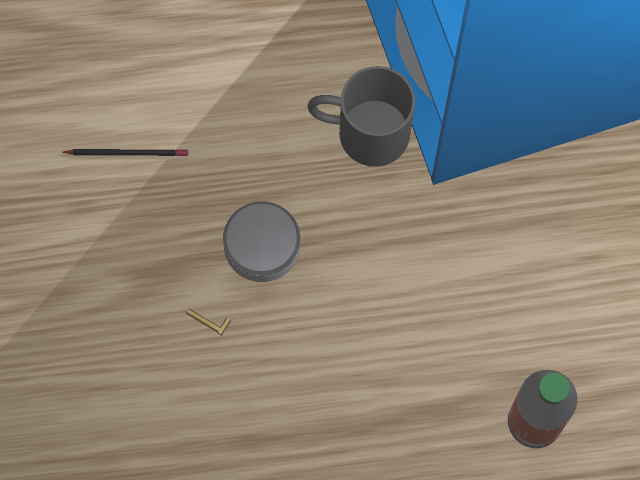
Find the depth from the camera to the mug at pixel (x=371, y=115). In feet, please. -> 7.4
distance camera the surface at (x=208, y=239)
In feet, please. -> 7.3
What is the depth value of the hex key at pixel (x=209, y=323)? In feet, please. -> 7.2
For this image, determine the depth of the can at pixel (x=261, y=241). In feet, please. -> 7.2
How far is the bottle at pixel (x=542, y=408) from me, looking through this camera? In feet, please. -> 6.6
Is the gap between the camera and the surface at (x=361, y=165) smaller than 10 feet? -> Yep.
